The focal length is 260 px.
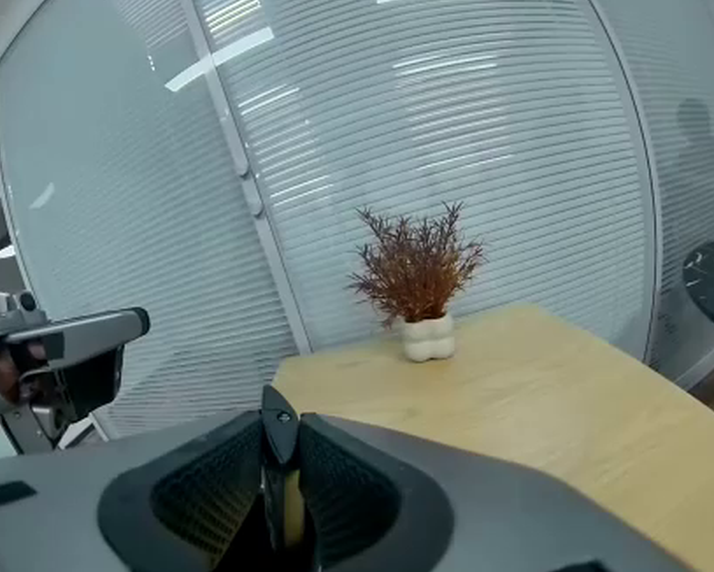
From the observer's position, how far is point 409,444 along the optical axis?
82 millimetres

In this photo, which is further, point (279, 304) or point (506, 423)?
point (279, 304)

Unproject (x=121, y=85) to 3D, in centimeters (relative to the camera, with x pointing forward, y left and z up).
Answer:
(45.3, 63.5, 60.6)

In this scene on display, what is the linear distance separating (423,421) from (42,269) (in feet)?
4.366

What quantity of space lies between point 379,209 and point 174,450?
588mm

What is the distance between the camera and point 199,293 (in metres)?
0.625

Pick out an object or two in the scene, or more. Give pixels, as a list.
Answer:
- remote control (278,493)

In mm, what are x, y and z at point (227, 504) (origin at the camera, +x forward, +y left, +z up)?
(71, 42, -80)

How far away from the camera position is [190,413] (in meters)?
0.725

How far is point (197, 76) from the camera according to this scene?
0.482m

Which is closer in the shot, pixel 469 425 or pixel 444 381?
pixel 469 425

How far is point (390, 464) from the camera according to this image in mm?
68

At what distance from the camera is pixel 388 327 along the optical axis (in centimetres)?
66.2

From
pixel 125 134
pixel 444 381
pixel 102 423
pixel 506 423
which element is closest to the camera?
pixel 506 423

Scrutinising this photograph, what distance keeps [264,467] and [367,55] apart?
2.381 ft

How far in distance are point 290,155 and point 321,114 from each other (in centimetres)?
11.6

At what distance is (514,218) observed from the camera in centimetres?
60.4

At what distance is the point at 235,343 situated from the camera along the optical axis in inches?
26.15
